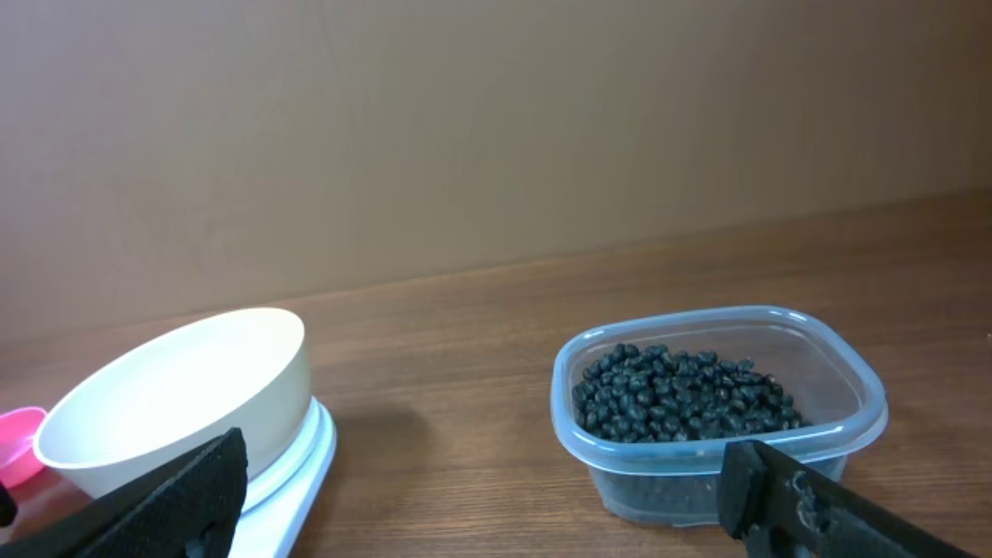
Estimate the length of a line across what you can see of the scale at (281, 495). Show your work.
True size ≈ 3.7 cm
Opposite edges: (262, 472), (314, 497)
Size in the image = √((314 − 262)² + (497 − 472)²) = 58 px
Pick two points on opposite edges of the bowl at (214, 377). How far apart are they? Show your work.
True size ≈ 16.5 cm
Opposite edges: (47, 418), (309, 386)
Size in the image = √((309 − 47)² + (418 − 386)²) = 264 px
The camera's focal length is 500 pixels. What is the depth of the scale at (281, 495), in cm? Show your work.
Distance from the camera = focal length × true size / size in the image = 500 × 3.7 / 58 = 31.9 cm
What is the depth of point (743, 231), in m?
0.58
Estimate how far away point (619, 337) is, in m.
0.32
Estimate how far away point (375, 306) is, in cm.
60.9
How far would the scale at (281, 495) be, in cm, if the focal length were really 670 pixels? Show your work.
Distance from the camera = focal length × true size / size in the image = 670 × 3.7 / 58 = 42.7 cm
